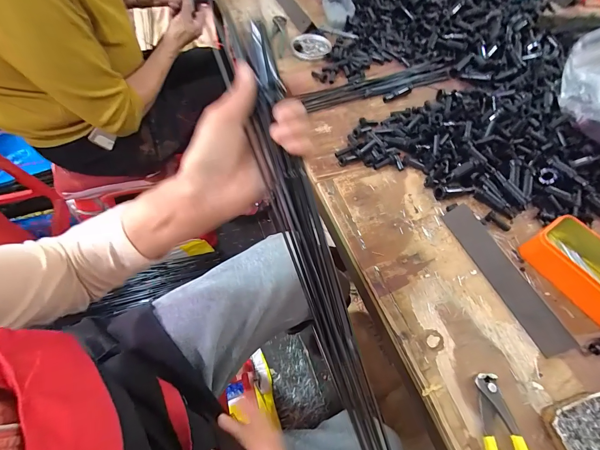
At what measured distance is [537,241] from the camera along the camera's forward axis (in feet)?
1.307

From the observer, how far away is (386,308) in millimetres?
381

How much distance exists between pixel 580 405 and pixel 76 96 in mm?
861

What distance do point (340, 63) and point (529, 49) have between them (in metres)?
0.427

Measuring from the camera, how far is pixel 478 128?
1.688 feet

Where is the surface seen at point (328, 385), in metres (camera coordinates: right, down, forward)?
(0.094, 0.533, 0.973)

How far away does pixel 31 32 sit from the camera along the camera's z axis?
1.502 ft

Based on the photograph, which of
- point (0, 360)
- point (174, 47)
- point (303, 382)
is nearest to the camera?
point (0, 360)

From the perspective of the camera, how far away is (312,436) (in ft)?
1.589

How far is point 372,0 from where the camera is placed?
2.451 feet

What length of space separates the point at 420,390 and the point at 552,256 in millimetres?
250

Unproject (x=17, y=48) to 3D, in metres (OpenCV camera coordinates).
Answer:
(-0.449, -0.280, 0.466)

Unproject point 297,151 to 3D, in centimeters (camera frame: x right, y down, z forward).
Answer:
(-0.2, -6.1, 24.5)

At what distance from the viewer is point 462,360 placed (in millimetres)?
355

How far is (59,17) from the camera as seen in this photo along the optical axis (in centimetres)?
46.3

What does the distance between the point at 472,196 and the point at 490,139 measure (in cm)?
10.7

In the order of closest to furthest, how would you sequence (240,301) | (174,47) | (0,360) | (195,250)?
(0,360) → (240,301) → (174,47) → (195,250)

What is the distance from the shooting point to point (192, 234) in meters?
0.278

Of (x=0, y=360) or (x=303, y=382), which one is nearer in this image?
(x=0, y=360)

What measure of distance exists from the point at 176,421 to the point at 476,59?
87.3cm

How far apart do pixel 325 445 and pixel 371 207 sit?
39.2cm

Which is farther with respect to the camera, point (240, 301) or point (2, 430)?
point (240, 301)
